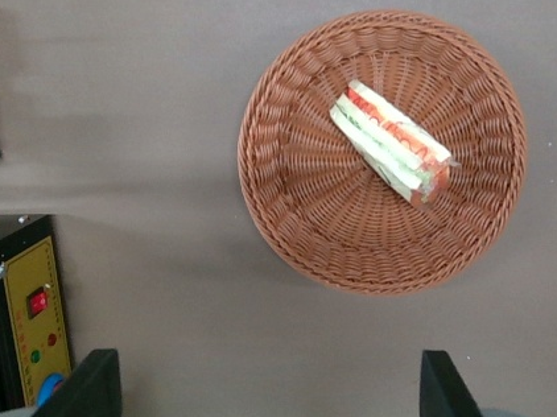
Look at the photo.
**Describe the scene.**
A round brown wicker basket sits on a plain grey surface with a wrapped sandwich inside it. At the left edge is part of a black and yellow control box with a red switch. Two dark gripper fingers show at the bottom of the view.

**What's the distance to the basket near (x=297, y=202) from the camera position? I need it in cm. Leave out the unit.**
57.9

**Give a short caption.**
Wrapped sandwich in a wicker basket

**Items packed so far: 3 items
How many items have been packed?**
3 items have been packed so far.

